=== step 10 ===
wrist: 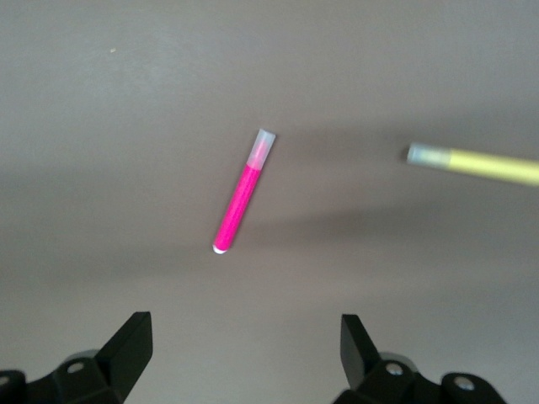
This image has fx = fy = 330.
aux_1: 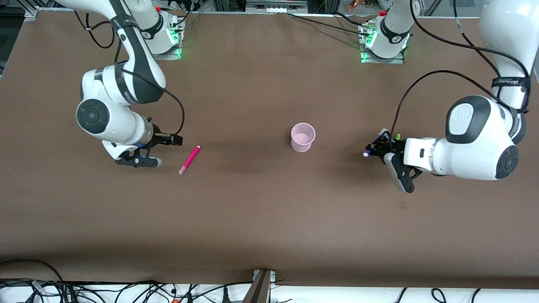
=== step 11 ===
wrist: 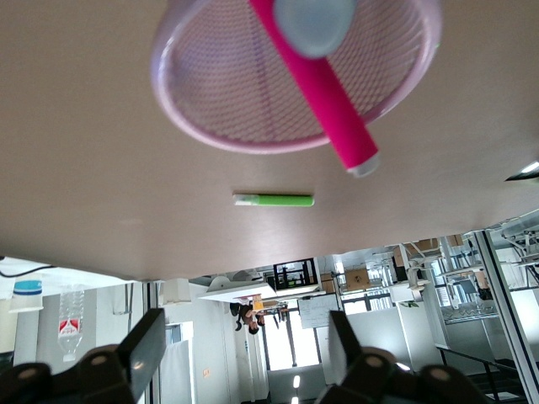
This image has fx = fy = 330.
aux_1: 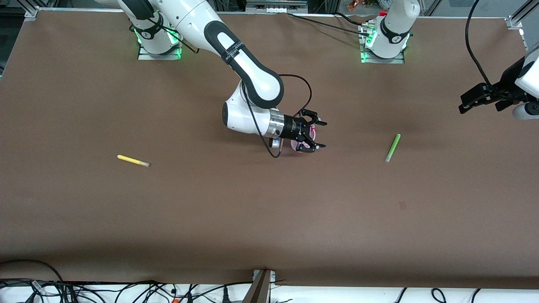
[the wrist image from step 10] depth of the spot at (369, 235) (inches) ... 13.2
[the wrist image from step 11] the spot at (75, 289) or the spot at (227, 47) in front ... spot at (227, 47)
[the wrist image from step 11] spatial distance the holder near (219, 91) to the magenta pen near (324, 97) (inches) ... 1.7
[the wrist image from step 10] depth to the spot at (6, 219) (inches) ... 13.2
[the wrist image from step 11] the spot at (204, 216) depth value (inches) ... 20.8
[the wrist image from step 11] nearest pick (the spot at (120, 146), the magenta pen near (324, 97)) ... magenta pen near (324, 97)
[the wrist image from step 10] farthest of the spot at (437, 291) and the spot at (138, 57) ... spot at (437, 291)
